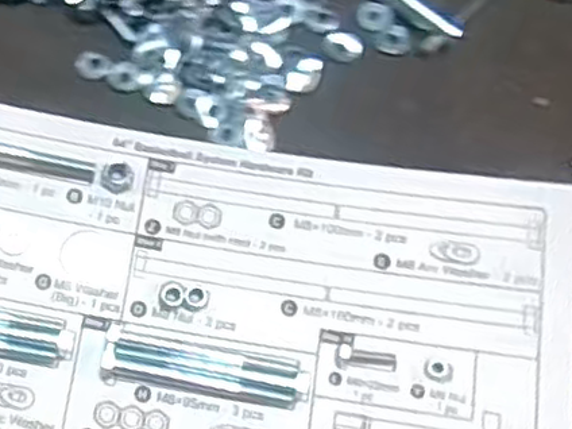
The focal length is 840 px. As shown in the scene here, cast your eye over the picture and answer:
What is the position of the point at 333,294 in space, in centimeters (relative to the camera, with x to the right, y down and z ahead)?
(2.4, 4.4, 46.7)

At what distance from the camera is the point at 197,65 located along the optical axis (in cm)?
52.3

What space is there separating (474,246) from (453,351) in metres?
0.060

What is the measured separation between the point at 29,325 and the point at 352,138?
229 mm

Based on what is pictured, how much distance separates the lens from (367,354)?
45.6 centimetres

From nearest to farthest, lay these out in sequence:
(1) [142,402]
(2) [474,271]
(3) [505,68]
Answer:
(1) [142,402], (2) [474,271], (3) [505,68]

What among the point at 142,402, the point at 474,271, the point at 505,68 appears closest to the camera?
the point at 142,402

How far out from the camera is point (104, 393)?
0.425 m

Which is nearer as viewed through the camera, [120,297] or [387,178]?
[120,297]

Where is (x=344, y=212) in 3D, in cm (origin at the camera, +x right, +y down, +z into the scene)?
(3.0, 0.0, 48.5)

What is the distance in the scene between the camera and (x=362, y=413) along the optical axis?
1.460ft

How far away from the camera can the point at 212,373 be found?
0.442 metres

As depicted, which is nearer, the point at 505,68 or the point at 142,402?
the point at 142,402

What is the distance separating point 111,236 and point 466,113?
0.232 m

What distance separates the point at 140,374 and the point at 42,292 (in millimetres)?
70

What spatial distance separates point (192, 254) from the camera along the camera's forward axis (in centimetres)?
46.3

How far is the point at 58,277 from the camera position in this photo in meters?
0.441

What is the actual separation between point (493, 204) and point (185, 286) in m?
0.174

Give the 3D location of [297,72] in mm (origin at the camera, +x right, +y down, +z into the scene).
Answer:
(4, -86, 539)

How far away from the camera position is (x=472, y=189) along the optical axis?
1.635 feet

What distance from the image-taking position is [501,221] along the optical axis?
0.492 metres

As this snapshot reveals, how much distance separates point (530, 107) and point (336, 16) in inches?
5.07
